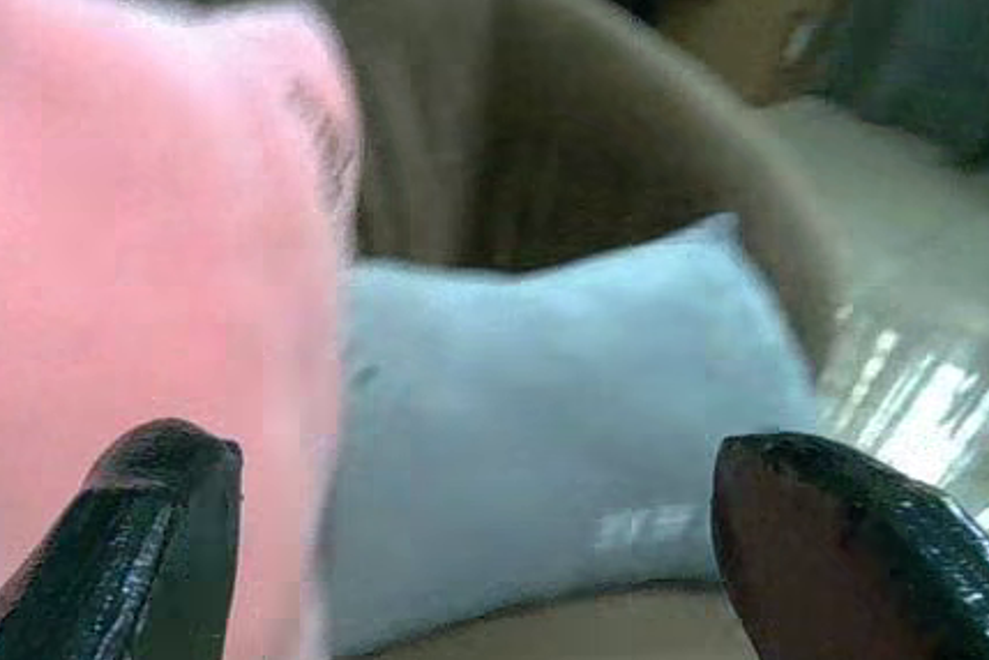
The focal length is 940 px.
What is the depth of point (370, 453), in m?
0.494
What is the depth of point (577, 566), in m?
0.535
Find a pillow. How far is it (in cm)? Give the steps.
Position in the image: (540, 418)
Edges: (540, 274), (582, 592)
Size in the image = √((582 − 540)² + (592 − 274)²) = 321 px
Real size ≈ 19.2 cm
Distance = focal length × real size ÷ size in the image = 940 × 19.2 ÷ 321 = 56.2 cm
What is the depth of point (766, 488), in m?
0.093
